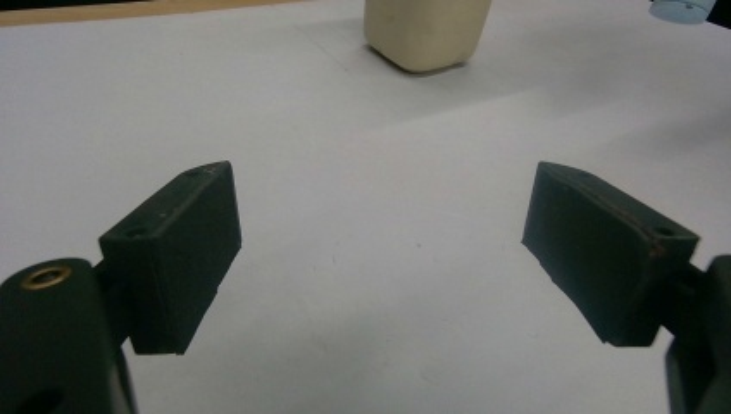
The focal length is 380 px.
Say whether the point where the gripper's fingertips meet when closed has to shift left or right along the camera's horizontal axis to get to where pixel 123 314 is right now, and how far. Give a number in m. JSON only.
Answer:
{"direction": "left", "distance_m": 0.050}

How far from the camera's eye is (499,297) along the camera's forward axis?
0.167m

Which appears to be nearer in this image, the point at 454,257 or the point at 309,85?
the point at 454,257

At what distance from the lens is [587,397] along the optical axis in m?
0.140

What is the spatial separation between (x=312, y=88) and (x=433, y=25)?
0.100 meters

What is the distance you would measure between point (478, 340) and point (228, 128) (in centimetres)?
18.5

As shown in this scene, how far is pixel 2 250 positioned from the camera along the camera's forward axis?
15.6cm

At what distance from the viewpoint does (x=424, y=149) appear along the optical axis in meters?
0.238

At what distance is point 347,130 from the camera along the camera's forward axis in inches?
9.56

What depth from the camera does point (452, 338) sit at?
0.150 meters

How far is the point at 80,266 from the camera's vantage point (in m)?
0.068

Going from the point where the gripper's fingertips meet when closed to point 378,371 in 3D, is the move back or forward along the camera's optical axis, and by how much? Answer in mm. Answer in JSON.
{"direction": "forward", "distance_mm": 31}

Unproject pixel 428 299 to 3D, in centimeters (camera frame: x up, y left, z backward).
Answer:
(-4.0, -2.7, -16.2)

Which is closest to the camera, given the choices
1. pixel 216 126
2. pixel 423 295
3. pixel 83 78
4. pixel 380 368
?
pixel 380 368

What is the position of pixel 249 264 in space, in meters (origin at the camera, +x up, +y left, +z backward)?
(-0.025, 0.051, -0.165)

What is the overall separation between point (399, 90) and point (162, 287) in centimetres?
24.9

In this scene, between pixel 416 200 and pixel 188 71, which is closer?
pixel 416 200

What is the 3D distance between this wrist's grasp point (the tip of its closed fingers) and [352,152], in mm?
123

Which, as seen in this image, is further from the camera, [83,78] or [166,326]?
[83,78]

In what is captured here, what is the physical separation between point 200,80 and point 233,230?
210mm

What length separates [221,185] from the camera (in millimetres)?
93

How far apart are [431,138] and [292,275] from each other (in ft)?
0.443

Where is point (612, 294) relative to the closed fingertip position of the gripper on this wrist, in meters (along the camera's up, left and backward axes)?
(-0.022, -0.045, 0.034)

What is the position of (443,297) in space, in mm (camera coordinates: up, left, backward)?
(-39, -34, -164)

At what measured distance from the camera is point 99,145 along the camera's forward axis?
0.208 meters

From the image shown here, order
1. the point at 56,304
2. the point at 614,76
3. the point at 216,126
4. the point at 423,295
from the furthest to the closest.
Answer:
the point at 614,76 → the point at 216,126 → the point at 423,295 → the point at 56,304

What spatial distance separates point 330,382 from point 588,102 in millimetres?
301
